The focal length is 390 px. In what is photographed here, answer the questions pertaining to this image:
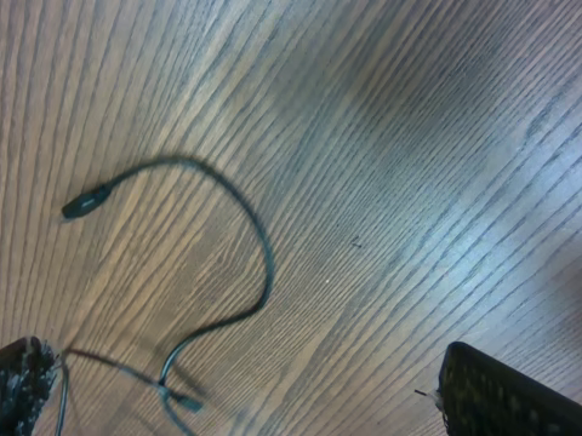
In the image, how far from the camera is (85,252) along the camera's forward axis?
0.919 feet

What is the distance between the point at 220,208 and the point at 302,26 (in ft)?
0.387

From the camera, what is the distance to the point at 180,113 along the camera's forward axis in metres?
0.227

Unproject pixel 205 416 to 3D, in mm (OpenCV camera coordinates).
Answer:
(-78, 180, 350)

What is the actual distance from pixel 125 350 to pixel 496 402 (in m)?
0.314

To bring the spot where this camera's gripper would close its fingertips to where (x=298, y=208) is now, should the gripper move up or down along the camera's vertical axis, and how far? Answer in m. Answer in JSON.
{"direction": "up", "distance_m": 0.040}

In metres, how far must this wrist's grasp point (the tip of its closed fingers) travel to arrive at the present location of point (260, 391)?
0.258

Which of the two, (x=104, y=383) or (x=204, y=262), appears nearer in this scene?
(x=204, y=262)

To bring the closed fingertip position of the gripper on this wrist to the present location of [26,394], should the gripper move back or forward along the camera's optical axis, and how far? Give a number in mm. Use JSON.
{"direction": "back", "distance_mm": 18}

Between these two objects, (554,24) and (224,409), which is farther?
(224,409)

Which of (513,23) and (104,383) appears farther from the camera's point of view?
(104,383)

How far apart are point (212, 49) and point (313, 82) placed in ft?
0.189

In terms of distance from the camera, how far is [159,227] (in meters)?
0.264

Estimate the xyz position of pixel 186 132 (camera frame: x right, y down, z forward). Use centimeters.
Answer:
(-6.3, -5.2, 23.2)

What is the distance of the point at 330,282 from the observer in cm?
27.0

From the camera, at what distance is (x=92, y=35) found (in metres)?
0.210

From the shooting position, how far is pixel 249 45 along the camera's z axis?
0.679 ft

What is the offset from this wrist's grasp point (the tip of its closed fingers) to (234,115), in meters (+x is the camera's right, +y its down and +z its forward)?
(-0.023, -0.094, 0.130)

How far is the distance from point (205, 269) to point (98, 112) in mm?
126

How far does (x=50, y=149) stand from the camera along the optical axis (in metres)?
0.244

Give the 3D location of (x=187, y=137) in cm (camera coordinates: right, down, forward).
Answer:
(-6.3, -4.9, 23.3)

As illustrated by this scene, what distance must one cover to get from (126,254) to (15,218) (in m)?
0.089

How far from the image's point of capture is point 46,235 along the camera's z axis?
277 millimetres

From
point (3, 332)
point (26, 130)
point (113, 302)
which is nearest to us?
point (26, 130)

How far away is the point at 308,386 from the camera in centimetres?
31.9

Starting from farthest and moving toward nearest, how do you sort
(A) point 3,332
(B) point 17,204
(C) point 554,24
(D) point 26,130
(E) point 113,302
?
(A) point 3,332 > (E) point 113,302 > (B) point 17,204 > (D) point 26,130 > (C) point 554,24

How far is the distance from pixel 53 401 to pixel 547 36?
0.478 meters
